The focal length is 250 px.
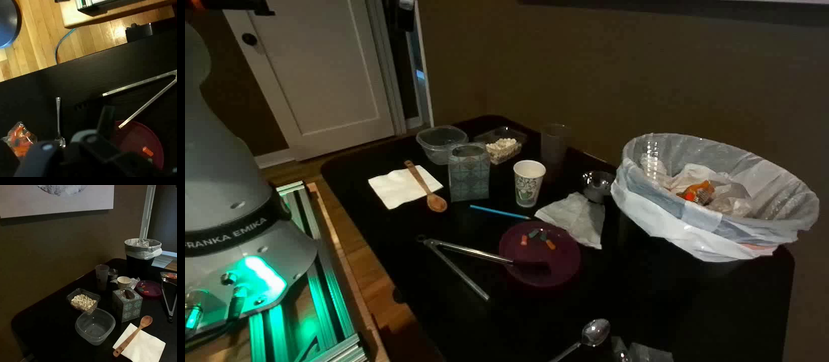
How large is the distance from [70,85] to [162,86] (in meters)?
0.250

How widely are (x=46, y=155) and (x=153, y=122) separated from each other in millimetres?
538

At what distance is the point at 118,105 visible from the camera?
639 mm

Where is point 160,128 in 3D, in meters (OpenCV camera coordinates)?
(0.182, 0.102, 0.604)

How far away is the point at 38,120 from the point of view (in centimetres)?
73.7

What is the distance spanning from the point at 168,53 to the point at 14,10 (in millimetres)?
1273

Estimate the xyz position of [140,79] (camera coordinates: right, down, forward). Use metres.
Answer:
(0.130, -0.024, 0.609)

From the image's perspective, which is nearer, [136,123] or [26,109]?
[136,123]

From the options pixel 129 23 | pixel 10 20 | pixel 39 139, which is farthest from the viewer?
pixel 10 20

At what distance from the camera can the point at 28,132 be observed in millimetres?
749

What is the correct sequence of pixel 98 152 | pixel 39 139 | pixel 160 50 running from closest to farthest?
pixel 98 152, pixel 160 50, pixel 39 139

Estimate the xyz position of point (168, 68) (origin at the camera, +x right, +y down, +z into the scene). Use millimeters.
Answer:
(195, -49, 578)

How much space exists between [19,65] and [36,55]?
0.138 m

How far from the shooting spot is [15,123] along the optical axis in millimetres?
767

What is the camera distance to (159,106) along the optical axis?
59.9cm

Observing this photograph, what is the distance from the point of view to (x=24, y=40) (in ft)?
5.390

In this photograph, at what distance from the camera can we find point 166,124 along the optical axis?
0.597 metres

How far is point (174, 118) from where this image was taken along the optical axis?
1.925ft

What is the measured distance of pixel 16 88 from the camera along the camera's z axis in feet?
2.464

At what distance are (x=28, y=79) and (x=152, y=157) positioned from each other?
0.402 metres

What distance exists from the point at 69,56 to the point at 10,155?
2.799 ft

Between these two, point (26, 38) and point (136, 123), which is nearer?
point (136, 123)

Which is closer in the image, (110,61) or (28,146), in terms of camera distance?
(110,61)
